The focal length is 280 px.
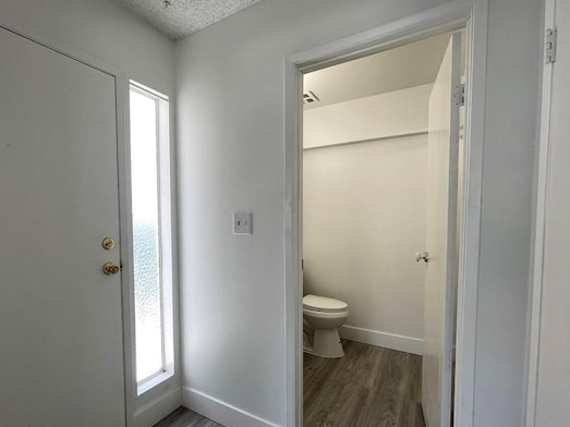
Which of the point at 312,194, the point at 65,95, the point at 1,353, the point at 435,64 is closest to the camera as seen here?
the point at 1,353

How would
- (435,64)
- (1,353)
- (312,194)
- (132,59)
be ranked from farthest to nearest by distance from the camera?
(312,194) > (435,64) > (132,59) > (1,353)

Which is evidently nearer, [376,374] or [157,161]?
[157,161]

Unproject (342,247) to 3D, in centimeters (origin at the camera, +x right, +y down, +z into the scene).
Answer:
(58, 37, 295)

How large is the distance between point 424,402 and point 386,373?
570 millimetres

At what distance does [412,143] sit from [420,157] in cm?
14

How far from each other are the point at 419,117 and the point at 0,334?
3.04 metres

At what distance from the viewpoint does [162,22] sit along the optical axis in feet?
5.34

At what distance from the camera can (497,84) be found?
1086mm

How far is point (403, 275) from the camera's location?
8.78 ft

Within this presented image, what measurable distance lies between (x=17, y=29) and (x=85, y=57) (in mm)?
256

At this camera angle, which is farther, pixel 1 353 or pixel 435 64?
pixel 435 64

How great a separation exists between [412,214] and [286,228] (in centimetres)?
166

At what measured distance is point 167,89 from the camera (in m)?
1.74

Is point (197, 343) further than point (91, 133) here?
Yes

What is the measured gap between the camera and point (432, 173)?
179 centimetres

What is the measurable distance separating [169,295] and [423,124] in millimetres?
2457

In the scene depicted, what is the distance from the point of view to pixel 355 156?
289 centimetres

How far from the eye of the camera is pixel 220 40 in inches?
64.9

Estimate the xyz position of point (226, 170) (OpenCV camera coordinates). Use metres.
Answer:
(-0.35, -0.24, 1.61)

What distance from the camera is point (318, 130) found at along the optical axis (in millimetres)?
2992

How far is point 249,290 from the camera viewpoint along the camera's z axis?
5.09ft

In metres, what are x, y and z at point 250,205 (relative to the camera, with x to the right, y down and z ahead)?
(-0.20, -0.04, 1.54)
